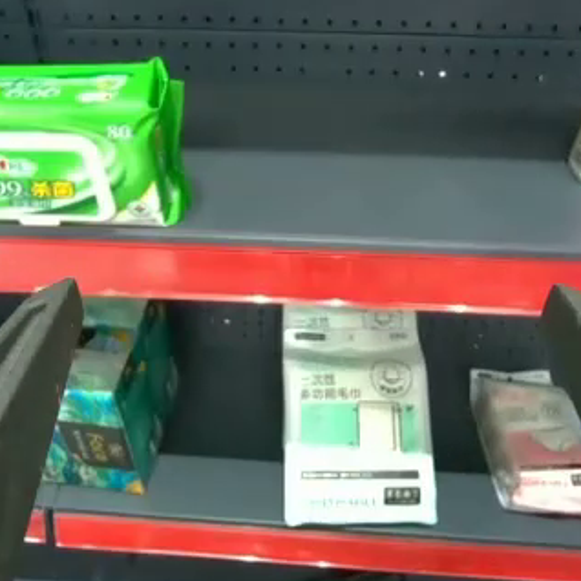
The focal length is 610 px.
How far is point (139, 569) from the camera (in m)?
1.098
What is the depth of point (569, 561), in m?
0.696
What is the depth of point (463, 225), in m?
0.431
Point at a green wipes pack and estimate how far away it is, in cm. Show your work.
Location: (35, 145)
Opposite edges: (21, 65), (24, 224)
Size in pixels = √((24 - 21)² + (224 - 65)²) = 159 px
Actual size ≈ 10.9 cm
Depth = focal length · actual size / size in pixels = 610 · 10.9 / 159 = 41.8 cm
